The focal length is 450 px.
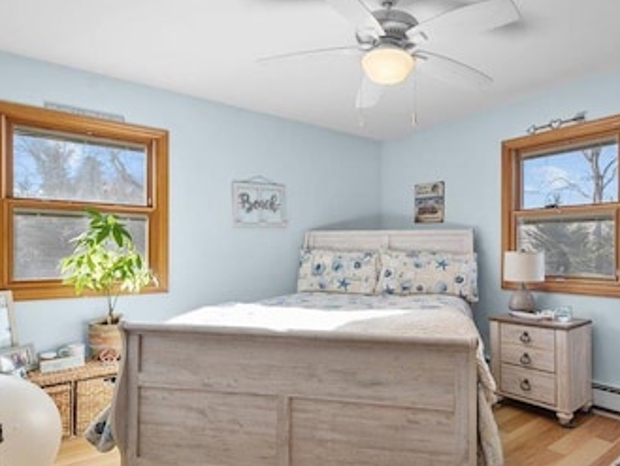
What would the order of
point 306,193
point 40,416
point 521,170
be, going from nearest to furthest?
point 40,416, point 521,170, point 306,193

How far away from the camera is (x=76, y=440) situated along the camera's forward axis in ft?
9.98

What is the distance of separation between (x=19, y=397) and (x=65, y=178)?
1.85 metres

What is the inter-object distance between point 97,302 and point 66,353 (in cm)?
42

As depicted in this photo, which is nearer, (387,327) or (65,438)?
(387,327)

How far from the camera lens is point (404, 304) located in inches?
129

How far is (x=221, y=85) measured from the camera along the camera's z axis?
3603mm

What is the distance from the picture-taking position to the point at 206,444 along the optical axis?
207 cm

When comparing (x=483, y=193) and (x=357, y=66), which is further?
(x=483, y=193)

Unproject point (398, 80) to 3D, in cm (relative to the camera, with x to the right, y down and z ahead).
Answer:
(44, -71, 210)

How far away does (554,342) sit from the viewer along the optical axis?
274 centimetres

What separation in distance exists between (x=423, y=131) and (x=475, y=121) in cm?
64

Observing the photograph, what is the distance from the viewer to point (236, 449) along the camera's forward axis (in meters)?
2.01

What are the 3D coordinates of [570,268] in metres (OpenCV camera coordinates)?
(2.06, 0.28, 3.22)

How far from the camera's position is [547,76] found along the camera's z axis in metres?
3.01

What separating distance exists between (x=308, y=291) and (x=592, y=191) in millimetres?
2511

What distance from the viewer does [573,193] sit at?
320cm

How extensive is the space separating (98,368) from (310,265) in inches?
71.7

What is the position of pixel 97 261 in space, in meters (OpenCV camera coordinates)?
(-1.34, 0.20, 3.27)

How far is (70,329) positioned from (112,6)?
2115mm

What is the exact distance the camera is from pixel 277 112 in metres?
4.18

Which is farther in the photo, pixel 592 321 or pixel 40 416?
pixel 592 321

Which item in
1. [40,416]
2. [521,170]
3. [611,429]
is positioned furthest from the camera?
[521,170]
